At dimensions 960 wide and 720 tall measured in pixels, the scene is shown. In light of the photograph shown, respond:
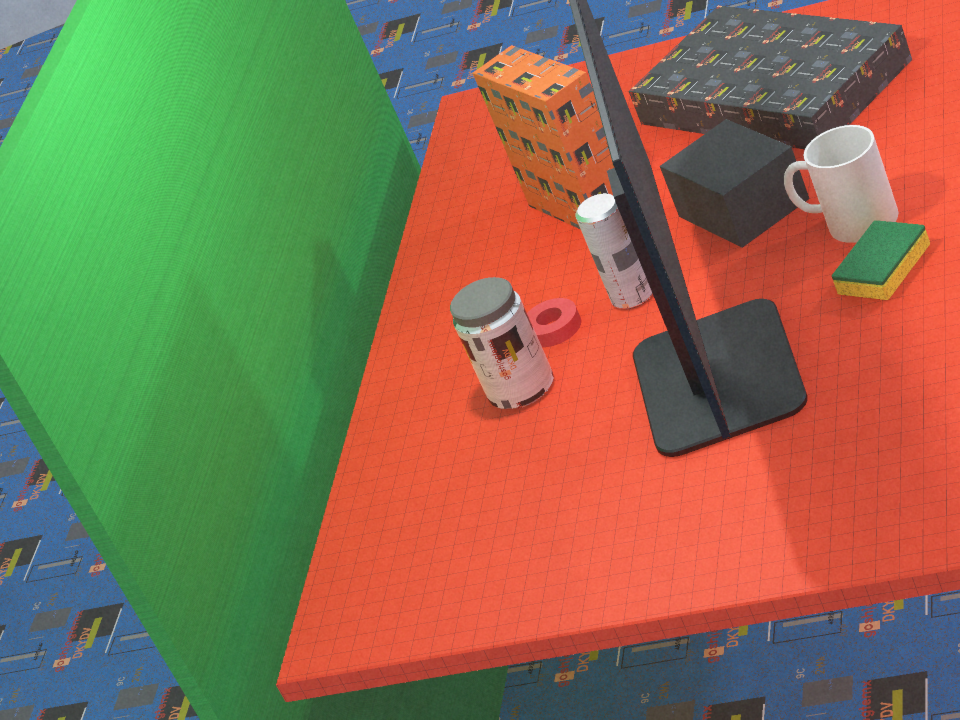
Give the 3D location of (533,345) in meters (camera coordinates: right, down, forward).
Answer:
(0.060, -0.016, 2.789)

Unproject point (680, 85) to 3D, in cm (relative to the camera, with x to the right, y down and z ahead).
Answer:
(25.3, -34.6, 314.6)

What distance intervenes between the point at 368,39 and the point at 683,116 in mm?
2143

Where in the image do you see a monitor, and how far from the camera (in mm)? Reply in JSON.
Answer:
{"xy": [728, 334], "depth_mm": 2767}

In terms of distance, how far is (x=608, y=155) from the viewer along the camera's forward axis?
9.831 feet

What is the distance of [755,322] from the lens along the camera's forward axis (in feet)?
9.08

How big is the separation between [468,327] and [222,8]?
54.6 centimetres

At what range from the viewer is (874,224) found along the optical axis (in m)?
2.80

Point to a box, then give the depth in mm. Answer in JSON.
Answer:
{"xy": [733, 182], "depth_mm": 2878}

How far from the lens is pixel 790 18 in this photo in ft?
10.43

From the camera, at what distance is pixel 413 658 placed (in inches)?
100.10

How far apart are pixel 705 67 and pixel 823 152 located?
35.5 centimetres

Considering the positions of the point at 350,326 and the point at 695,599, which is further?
the point at 350,326

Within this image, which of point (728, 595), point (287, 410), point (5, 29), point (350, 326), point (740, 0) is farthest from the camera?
point (5, 29)

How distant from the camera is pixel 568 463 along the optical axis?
2705 mm

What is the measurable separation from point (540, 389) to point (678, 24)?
2094 millimetres

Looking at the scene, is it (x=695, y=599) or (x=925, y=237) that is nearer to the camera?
(x=695, y=599)

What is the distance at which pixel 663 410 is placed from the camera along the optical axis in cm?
270.1

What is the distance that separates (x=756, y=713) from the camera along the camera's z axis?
10.646 feet
